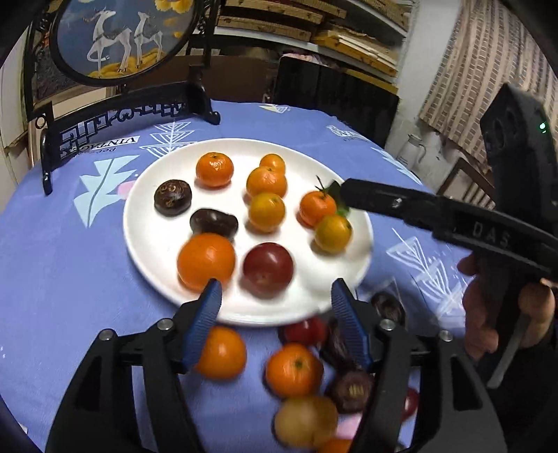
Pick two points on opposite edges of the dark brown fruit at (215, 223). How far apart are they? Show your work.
Actual span ≈ 4.1 cm
Endpoints: (190, 219), (238, 227)
Span in pixels = √((238 − 190)² + (227 − 219)²) = 49 px
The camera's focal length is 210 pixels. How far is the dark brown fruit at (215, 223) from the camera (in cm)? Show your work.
Depth = focal length × actual span / span in pixels = 210 × 4.1 / 49 = 17.6 cm
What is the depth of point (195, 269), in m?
0.136
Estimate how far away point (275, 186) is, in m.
0.225
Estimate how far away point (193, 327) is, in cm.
7.7
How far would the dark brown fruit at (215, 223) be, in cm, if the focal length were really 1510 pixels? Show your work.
Depth = focal length × actual span / span in pixels = 1510 × 4.1 / 49 = 126.3 cm
